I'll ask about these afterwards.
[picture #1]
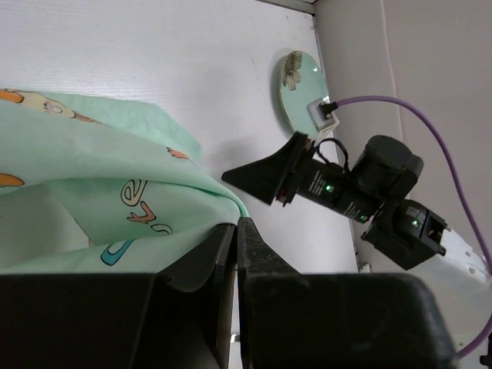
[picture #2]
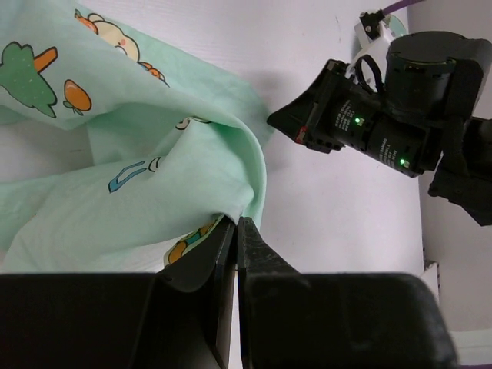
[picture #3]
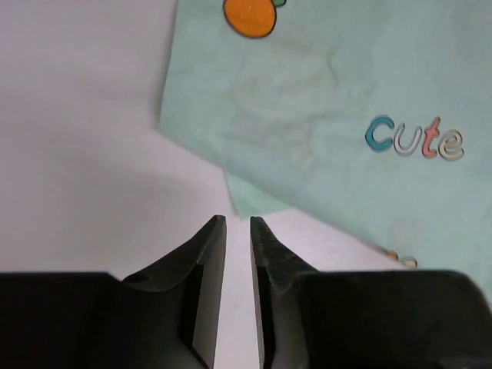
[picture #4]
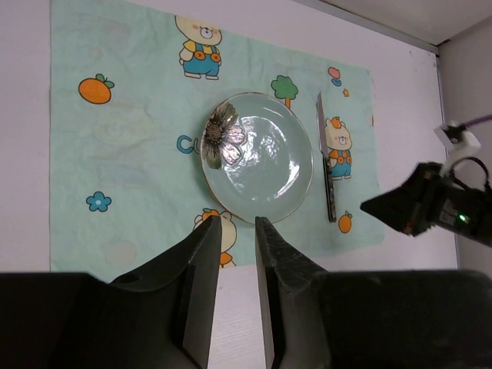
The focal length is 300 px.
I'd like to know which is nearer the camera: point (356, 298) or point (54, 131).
point (356, 298)
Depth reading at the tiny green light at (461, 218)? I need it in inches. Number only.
14.1
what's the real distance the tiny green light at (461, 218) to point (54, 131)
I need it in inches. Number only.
19.2
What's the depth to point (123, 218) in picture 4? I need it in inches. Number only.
14.5
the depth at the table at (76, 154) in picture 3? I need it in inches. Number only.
8.2
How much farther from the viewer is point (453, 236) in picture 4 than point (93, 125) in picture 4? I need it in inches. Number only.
15.1
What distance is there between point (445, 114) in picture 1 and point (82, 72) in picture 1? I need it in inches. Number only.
27.8
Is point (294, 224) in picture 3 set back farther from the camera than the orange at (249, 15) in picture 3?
Yep
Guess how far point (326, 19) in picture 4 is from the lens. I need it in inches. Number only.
22.8
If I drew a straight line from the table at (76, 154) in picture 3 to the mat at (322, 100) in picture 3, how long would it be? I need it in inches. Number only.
7.0
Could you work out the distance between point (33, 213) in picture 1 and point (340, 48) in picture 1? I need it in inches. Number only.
29.9
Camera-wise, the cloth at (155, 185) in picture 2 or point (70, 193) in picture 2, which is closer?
cloth at (155, 185) in picture 2
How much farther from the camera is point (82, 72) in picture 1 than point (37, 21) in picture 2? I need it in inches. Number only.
4.3
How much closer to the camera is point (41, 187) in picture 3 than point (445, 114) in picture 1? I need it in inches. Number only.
17.6
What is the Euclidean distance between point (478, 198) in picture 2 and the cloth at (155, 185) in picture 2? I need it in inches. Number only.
9.9
